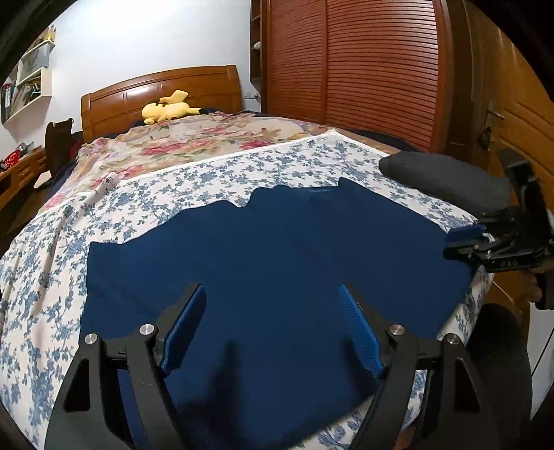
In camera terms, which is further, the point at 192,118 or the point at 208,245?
the point at 192,118

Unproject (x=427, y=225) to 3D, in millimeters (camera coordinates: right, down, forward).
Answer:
(242, -13, 272)

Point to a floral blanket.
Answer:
[207,137]

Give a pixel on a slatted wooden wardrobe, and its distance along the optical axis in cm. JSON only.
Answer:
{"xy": [363, 69], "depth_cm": 73.6}

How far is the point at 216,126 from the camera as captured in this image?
121.5 centimetres

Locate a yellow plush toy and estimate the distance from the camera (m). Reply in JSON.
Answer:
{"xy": [169, 109], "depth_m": 1.265}

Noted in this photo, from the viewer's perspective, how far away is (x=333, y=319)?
0.586ft

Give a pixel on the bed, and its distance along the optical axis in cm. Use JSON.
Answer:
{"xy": [214, 173], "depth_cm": 52.1}

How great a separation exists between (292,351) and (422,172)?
0.485m

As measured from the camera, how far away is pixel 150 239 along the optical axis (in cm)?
26.8

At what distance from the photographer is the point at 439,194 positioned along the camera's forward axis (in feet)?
1.257

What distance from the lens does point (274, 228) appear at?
0.306 metres

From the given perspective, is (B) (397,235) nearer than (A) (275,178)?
Yes

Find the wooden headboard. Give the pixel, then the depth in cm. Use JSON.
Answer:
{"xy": [156, 93], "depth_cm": 127.7}

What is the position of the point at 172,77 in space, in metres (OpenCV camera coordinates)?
(-0.835, -1.316, 1.294)

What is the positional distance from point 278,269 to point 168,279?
0.128m

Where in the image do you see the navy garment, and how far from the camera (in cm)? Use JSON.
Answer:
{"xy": [277, 263], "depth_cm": 24.9}

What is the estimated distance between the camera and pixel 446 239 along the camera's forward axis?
24.3 centimetres

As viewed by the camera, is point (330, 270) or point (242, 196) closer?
point (330, 270)

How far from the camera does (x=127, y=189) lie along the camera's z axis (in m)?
0.465

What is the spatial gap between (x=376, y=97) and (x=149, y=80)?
1680 mm

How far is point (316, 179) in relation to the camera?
1.566ft

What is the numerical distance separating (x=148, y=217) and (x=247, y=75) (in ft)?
6.509
